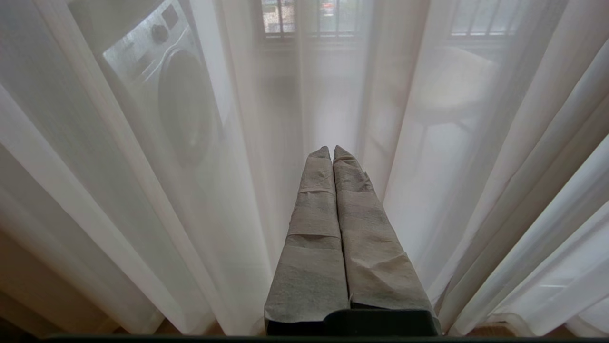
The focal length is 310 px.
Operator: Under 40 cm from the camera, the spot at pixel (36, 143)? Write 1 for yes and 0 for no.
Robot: 0
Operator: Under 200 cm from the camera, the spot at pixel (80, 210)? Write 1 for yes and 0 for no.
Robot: 1
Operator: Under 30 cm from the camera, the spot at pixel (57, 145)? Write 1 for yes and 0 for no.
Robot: 0
